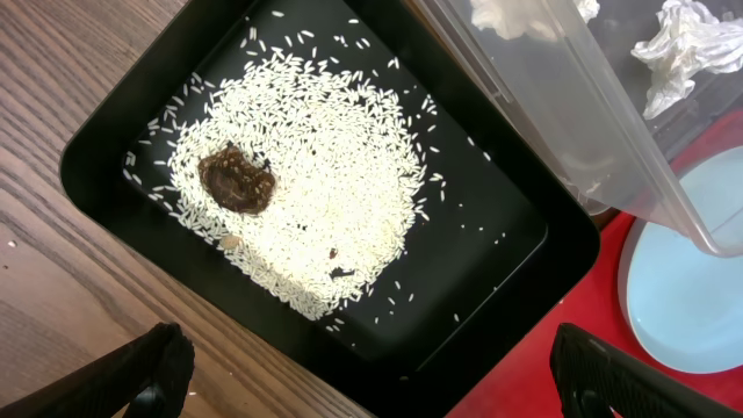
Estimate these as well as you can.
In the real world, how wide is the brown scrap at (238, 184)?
29 millimetres
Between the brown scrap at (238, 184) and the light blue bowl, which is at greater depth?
the light blue bowl
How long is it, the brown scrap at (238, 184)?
46 millimetres
